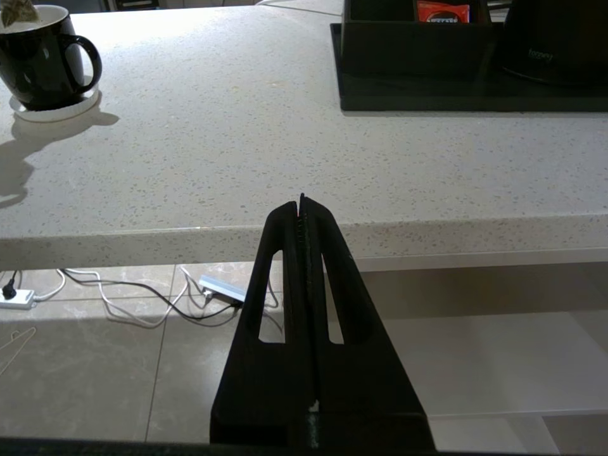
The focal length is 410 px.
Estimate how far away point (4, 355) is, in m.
1.131
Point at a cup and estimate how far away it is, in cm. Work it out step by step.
Pixel: (34, 56)
Opposite edges: (1, 78), (74, 32)
Apparent size = sqrt((74 - 1)**2 + (78 - 32)**2) = 86 px
Actual size ~ 8.9 cm
Depth = focal length * actual size / apparent size = 410 * 8.9 / 86 = 42.4 cm
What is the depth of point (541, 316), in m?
0.705
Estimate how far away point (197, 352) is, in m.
1.125
